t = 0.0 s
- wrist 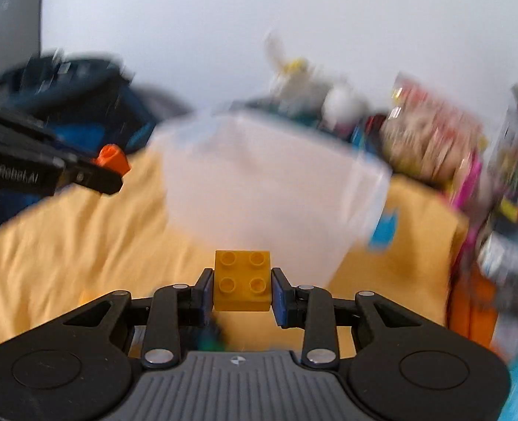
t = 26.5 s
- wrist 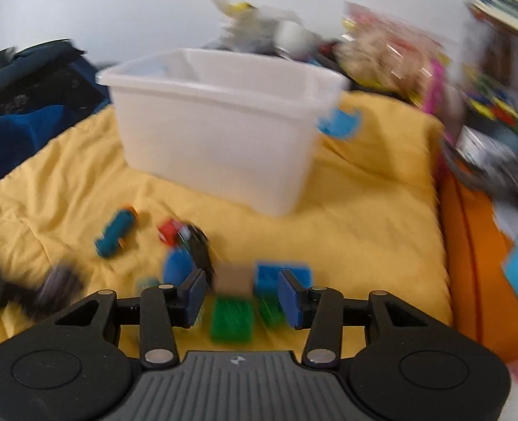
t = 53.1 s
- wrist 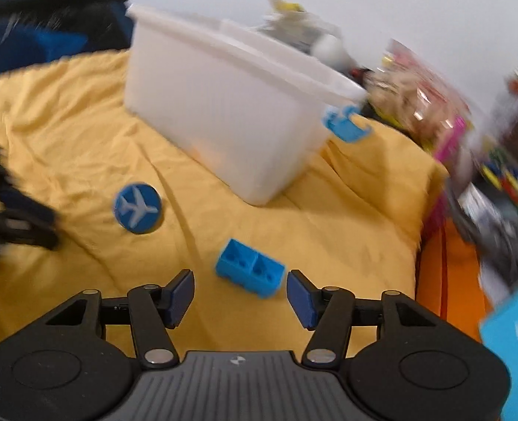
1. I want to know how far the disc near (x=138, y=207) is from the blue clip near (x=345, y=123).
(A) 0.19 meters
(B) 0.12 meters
(A)
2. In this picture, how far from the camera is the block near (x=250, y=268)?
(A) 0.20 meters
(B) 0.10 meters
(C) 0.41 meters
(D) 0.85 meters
(A)
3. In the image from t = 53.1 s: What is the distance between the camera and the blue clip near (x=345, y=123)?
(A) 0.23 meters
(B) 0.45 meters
(A)
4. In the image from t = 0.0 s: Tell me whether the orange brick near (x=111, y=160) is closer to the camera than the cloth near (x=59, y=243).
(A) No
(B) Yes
(B)
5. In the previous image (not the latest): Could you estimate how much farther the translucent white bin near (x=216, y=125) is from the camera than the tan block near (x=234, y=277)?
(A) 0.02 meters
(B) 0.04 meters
(B)
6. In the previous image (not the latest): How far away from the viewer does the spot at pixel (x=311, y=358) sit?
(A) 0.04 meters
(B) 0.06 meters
(B)
